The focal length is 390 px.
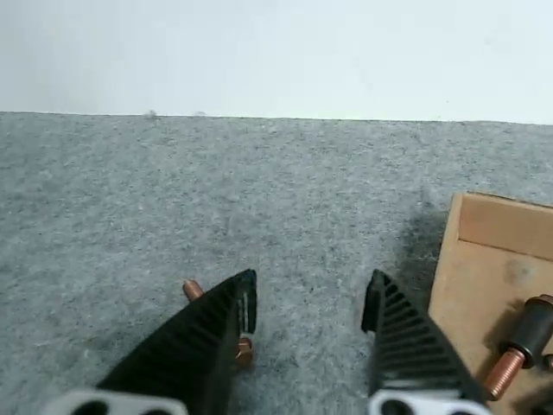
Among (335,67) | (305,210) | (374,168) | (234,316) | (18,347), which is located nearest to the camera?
(234,316)

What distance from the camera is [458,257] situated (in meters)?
0.263

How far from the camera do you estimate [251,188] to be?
0.347 meters

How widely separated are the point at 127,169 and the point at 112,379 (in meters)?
0.341

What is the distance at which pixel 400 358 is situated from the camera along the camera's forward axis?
0.088 m

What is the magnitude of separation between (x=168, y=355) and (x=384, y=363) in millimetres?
48

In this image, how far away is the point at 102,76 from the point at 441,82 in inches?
15.25

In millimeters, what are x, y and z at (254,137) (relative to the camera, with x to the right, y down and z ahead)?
(-35, -77, 422)

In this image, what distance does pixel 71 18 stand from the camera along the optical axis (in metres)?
0.432

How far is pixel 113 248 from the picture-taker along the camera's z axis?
294 millimetres

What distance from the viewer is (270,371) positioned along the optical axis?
208 mm

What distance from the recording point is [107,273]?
27.3 cm

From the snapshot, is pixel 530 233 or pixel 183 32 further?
pixel 183 32

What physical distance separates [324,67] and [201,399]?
1.287 ft

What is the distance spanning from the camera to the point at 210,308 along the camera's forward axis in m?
0.103

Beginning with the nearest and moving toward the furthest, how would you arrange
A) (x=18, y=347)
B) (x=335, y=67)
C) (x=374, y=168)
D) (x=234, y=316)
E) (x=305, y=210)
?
(x=234, y=316)
(x=18, y=347)
(x=305, y=210)
(x=374, y=168)
(x=335, y=67)

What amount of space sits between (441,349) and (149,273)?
8.82 inches

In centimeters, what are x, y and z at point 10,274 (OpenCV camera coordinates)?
(-19.8, 4.7, 27.9)

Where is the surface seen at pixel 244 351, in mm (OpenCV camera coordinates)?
(-23, 77, 209)

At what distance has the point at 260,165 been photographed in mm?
376

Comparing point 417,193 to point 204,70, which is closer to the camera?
point 417,193

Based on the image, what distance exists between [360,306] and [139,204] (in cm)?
20.9

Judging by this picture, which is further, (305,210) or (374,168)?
(374,168)
